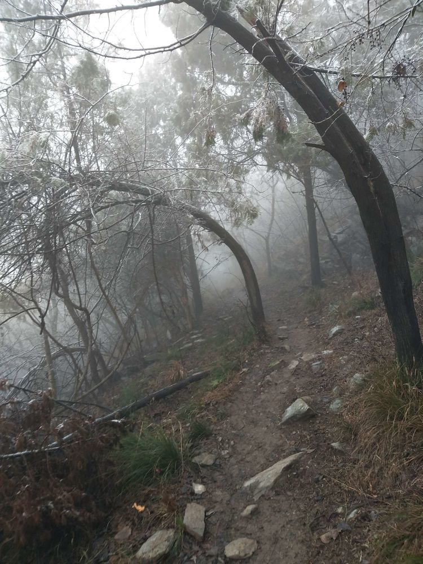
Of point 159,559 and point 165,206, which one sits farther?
point 165,206

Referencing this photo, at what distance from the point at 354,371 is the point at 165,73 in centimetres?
1355

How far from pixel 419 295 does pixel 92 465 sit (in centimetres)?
561

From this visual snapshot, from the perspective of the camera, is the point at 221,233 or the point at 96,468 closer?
the point at 96,468

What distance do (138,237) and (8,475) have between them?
226 inches

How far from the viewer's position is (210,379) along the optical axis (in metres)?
6.10

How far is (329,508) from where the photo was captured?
3.00m

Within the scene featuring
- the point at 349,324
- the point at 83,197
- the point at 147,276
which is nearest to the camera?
the point at 83,197

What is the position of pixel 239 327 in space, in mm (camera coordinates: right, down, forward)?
(650, 1071, 8852)

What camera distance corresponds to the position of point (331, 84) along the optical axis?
324 inches

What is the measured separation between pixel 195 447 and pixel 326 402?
158cm

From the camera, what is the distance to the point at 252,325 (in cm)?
777

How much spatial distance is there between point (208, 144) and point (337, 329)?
396 cm

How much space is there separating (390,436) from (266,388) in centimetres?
228

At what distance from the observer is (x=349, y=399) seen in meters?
4.09

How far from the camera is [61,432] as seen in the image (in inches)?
145

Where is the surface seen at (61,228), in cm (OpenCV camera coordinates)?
(-206, -73, 523)

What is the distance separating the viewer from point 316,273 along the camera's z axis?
1220 cm

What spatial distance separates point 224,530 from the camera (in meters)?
3.12

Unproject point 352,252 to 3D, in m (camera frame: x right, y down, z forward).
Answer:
(4.82, -0.99, 12.96)

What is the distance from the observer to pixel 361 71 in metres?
4.52

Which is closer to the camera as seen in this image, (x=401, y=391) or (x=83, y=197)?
(x=401, y=391)

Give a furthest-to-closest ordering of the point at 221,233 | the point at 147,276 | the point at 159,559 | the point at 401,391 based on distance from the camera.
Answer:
the point at 147,276 > the point at 221,233 > the point at 401,391 > the point at 159,559
